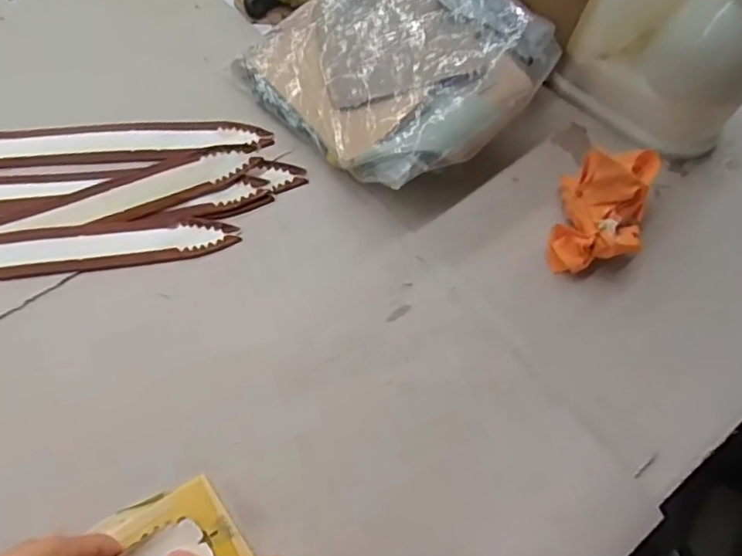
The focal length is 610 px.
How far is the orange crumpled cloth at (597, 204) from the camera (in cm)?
45.4
